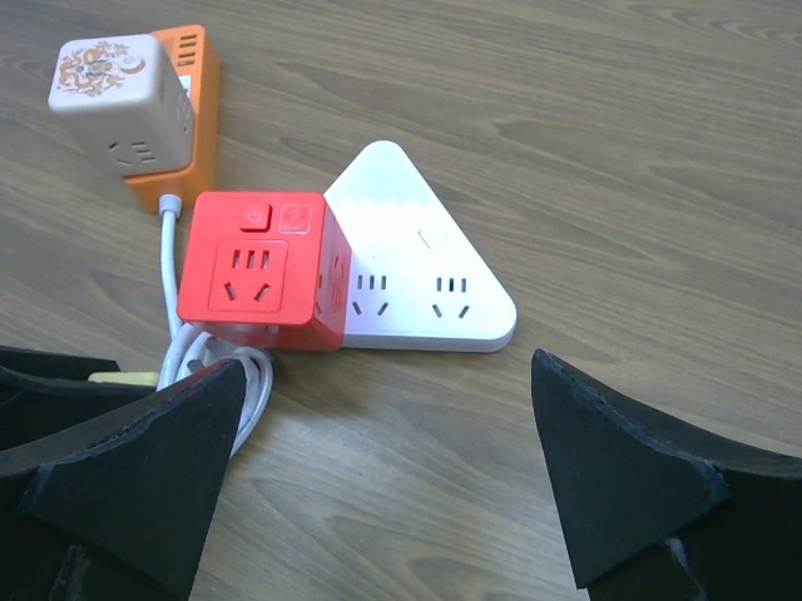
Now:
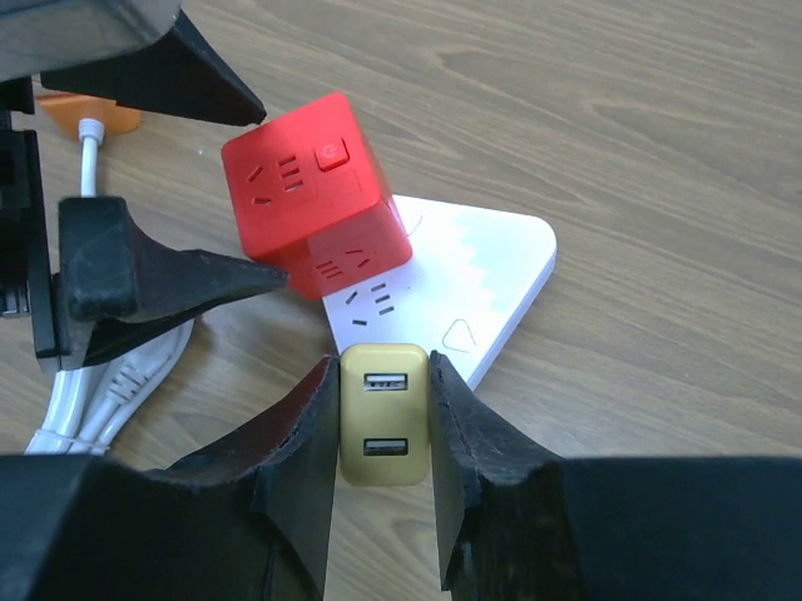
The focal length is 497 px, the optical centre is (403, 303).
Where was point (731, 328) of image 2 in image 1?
out of view
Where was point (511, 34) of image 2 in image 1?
[562, 104]
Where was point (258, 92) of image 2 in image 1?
[321, 164]
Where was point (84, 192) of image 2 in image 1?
[164, 261]
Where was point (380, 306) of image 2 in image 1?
moved
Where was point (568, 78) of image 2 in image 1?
[621, 142]
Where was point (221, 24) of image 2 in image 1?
[287, 105]
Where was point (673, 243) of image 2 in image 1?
[747, 297]
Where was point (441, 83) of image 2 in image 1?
[499, 150]
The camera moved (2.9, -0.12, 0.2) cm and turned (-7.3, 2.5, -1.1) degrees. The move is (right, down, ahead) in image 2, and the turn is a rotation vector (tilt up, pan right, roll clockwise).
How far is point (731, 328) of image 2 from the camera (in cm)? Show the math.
Same point in image 1: out of view, so can't triangulate
Depth: about 26.7 cm
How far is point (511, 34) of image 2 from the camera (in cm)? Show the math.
Same point in image 1: (562, 104)
Lens distortion: small
Without the rotation = (562, 104) rotated by (7.3, -2.5, 1.1) degrees = (552, 33)
Parallax in x = 552 - 511 = 41 px
Pixels from centre = 552 - 403 = 149 px
Depth = (focal length * move right - pixels from centre * move ahead) / parallax = (497 * 2.9 - 149 * 0.2) / 41 = (1441.3 - 29.8) / 41 = 1411.5 / 41 = 34.4 cm
